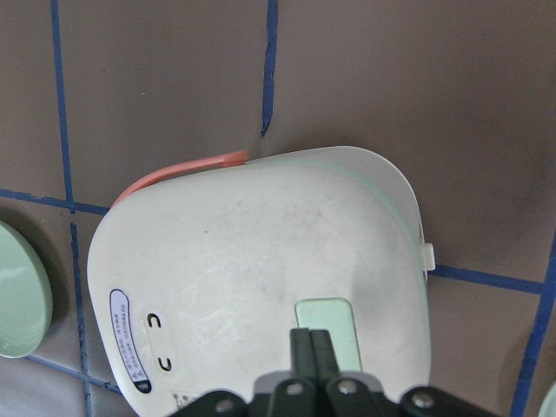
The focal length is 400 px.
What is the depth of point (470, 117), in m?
0.31
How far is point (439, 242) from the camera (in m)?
0.34
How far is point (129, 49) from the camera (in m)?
0.40
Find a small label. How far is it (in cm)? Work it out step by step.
Position in the image: (118, 299)
Endpoints: (114, 289), (141, 391)
Size in pixels = sqrt((141 - 114)^2 + (391 - 289)^2) = 106 px
True size: about 6.2 cm
Distance from the camera = focal length * true size / size in pixels = 400 * 6.2 / 106 = 23.4 cm
